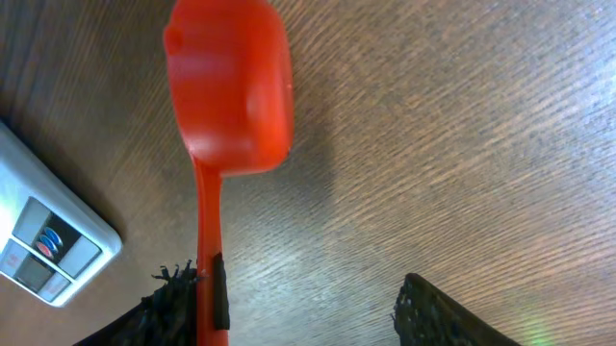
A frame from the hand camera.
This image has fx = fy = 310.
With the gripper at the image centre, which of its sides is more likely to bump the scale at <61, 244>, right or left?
left
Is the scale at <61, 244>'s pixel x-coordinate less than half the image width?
yes
